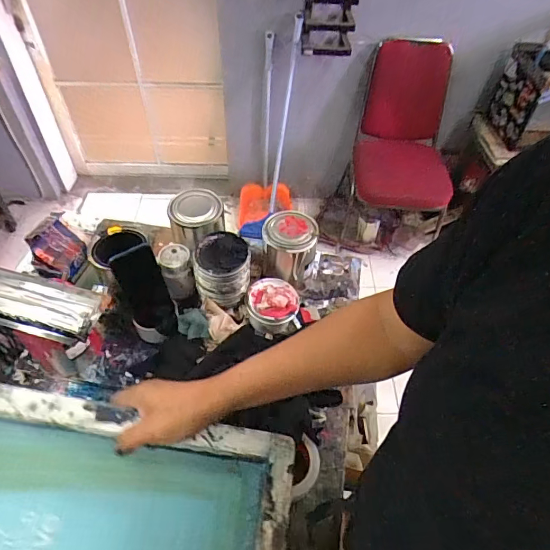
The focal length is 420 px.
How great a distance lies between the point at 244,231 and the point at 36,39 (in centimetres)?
129.9

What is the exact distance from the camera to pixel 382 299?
488 mm

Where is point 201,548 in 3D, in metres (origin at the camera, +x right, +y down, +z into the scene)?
(-0.076, 0.283, 0.434)

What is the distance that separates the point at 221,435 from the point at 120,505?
0.12 metres

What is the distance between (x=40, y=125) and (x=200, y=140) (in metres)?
0.80

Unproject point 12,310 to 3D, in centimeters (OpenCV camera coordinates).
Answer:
(-40.3, 5.5, 64.6)

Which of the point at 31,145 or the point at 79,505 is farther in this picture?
the point at 31,145

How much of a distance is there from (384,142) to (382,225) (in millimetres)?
409

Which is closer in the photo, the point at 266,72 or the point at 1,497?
the point at 1,497

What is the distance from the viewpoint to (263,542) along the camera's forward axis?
0.42 meters

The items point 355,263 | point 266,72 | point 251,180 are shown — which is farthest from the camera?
point 251,180

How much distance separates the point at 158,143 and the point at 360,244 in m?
1.22

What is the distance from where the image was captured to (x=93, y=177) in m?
2.41

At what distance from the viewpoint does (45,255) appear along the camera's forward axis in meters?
0.74

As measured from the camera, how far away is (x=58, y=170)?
2.31 m

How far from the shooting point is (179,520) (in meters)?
0.45

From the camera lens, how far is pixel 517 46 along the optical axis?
1.76m

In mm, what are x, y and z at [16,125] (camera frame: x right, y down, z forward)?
(-1258, -728, 2045)

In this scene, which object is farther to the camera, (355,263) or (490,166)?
(490,166)

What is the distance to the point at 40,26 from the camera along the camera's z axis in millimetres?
1960

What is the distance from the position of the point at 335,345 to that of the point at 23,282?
51.7 centimetres

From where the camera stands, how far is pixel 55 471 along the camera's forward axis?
45.7cm

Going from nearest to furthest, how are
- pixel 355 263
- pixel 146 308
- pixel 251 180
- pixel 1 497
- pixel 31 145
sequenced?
1. pixel 1 497
2. pixel 146 308
3. pixel 355 263
4. pixel 31 145
5. pixel 251 180
